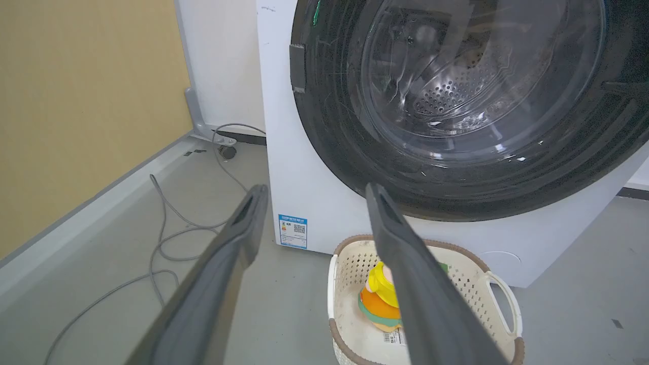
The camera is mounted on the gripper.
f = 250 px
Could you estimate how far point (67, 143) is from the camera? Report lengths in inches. 24.0 in
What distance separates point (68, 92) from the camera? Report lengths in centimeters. 58.4 cm
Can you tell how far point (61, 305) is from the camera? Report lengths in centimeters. 52.5 cm
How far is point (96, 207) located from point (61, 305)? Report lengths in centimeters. 29.2 cm
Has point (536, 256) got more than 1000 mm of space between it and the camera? No
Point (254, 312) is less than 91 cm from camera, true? Yes
